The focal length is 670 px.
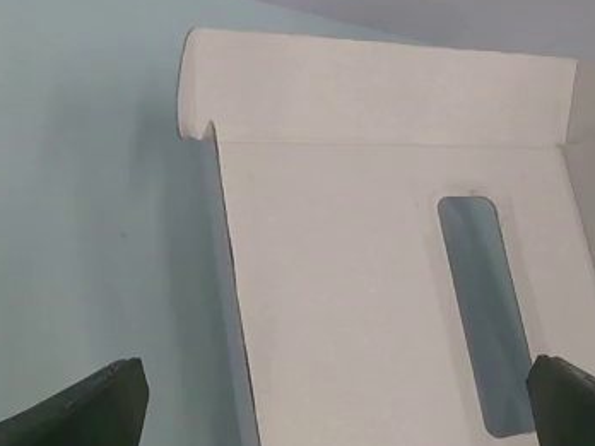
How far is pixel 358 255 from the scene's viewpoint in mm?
385

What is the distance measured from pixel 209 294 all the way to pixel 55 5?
247 millimetres

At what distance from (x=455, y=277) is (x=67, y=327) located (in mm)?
234

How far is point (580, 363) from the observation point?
16.16 inches

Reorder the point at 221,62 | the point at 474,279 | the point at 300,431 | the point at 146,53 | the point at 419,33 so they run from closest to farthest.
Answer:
the point at 300,431 → the point at 221,62 → the point at 474,279 → the point at 146,53 → the point at 419,33

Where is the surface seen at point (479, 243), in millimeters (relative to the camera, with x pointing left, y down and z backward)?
(-116, 13, -420)

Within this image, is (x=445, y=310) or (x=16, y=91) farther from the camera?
(x=16, y=91)

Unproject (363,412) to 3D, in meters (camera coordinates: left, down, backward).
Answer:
(-0.035, 0.102, -0.349)

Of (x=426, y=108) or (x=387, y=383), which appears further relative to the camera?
(x=426, y=108)

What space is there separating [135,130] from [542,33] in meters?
0.38

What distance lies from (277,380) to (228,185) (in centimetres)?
10.8

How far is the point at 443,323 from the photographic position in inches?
15.23

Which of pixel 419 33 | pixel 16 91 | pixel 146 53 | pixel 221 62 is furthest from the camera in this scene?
pixel 419 33

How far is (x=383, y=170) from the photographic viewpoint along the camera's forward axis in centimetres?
41.4

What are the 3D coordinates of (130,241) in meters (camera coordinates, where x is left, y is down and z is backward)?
(0.106, 0.013, -0.436)

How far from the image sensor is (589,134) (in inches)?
17.91

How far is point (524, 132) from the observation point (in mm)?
458

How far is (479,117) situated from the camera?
0.44 metres

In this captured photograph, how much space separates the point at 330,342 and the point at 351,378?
2.2 centimetres

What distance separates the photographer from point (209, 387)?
1.320 ft

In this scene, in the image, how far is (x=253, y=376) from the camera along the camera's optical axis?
33.7 cm

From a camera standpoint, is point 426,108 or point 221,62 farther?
point 426,108

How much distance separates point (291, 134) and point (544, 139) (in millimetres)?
190
